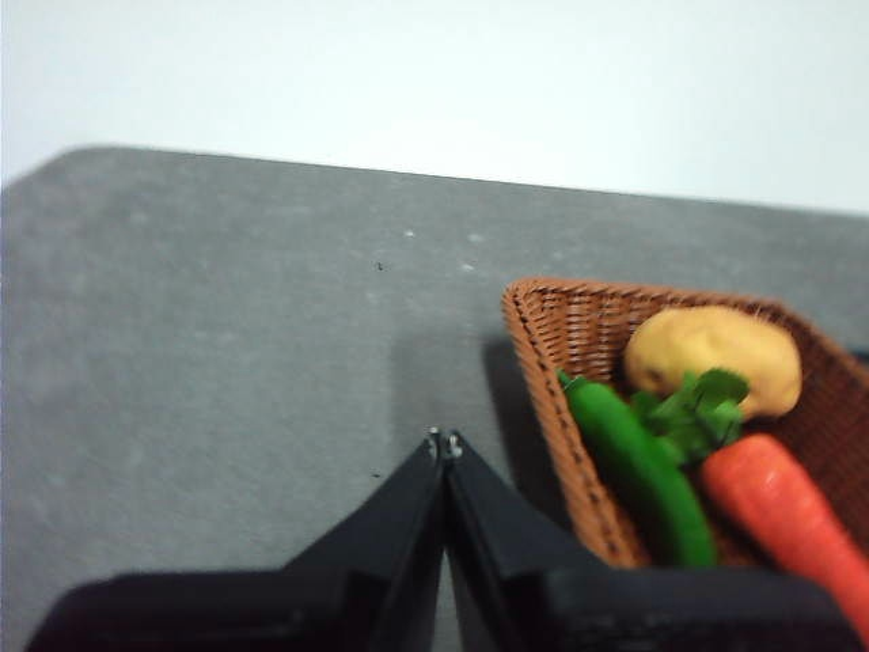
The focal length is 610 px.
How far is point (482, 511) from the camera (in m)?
0.095
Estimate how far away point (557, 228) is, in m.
0.645
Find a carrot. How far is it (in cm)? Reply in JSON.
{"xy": [788, 510], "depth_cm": 26.5}
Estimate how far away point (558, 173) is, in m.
0.758
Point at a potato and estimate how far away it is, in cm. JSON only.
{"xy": [713, 356], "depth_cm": 33.0}
